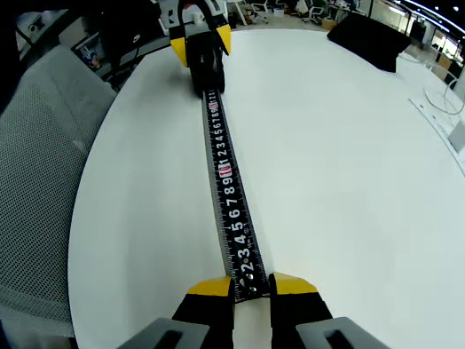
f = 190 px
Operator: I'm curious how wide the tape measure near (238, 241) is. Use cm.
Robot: 2.5 cm
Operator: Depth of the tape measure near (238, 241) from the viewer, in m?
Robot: 0.130 m
